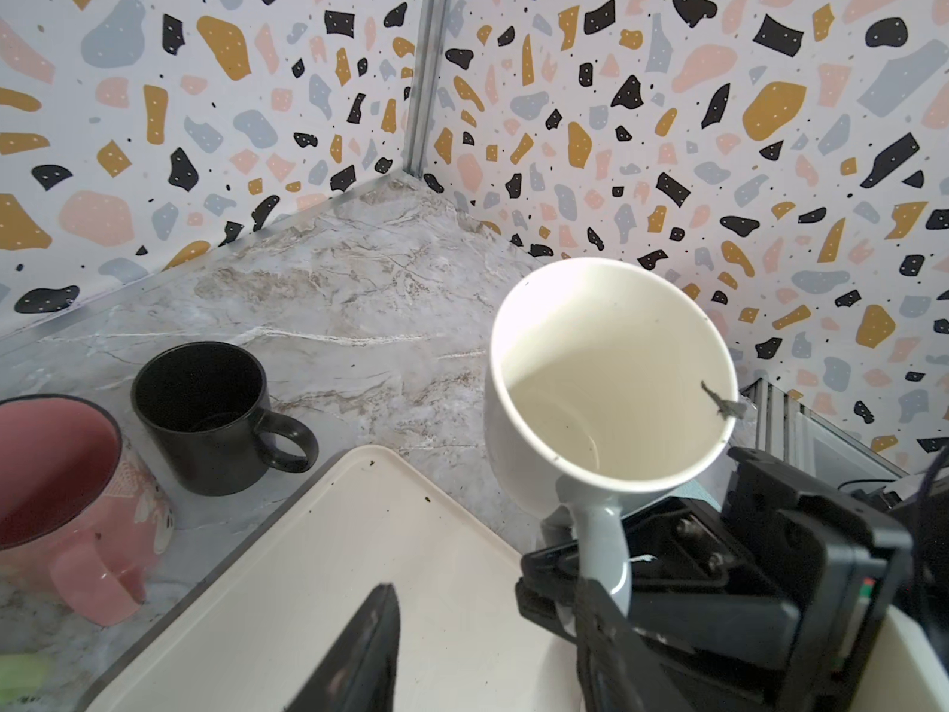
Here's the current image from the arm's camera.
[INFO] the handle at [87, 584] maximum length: 4 cm
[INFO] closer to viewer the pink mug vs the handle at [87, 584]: the handle
